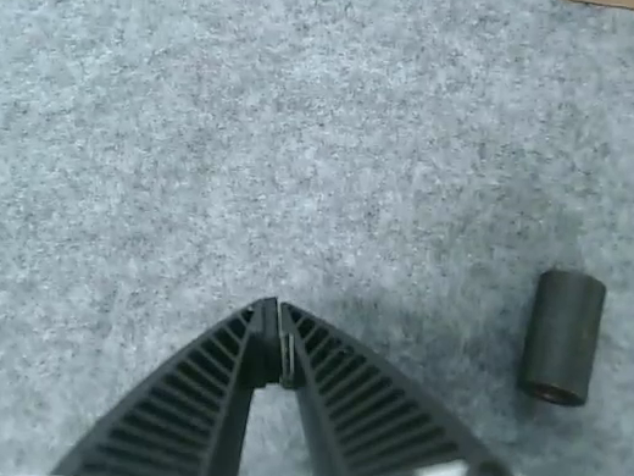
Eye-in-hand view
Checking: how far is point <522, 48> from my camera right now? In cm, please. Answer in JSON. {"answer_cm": 15.9}
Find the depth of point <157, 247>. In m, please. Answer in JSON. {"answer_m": 0.136}
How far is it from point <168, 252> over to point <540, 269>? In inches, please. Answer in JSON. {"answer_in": 3.7}
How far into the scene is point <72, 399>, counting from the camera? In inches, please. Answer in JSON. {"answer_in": 4.8}
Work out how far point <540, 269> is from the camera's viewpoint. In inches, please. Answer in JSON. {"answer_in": 5.6}
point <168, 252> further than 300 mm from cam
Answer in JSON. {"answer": false}
